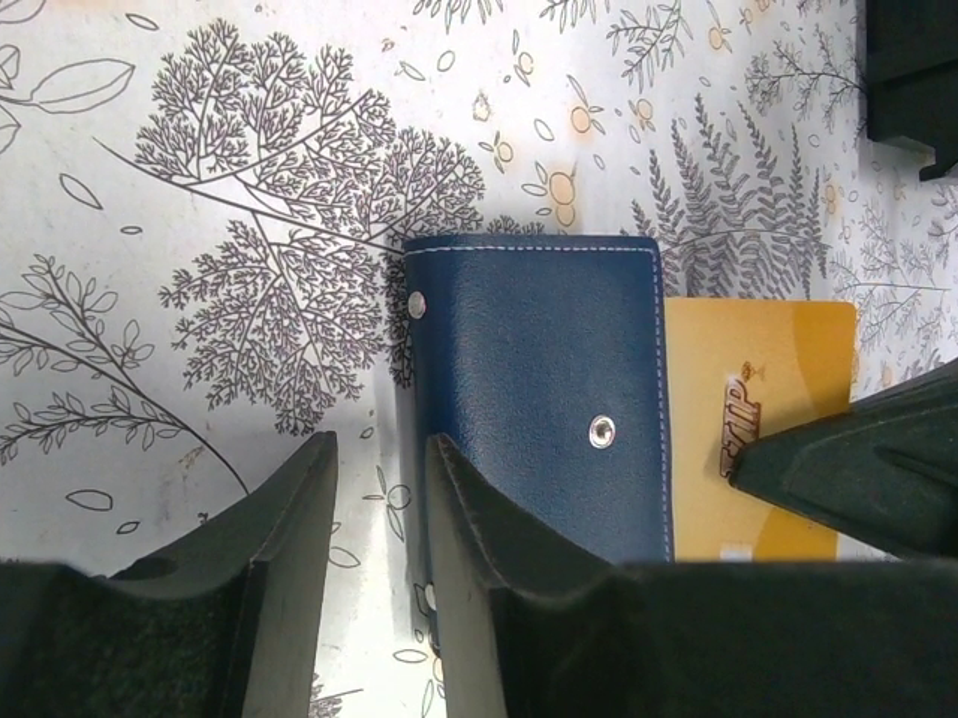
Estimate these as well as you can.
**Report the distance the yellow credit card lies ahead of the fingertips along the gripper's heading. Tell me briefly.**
1.4 in more.

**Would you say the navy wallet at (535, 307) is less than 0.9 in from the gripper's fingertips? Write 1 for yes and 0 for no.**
0

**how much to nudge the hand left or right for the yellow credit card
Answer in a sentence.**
That's 4.1 in right.

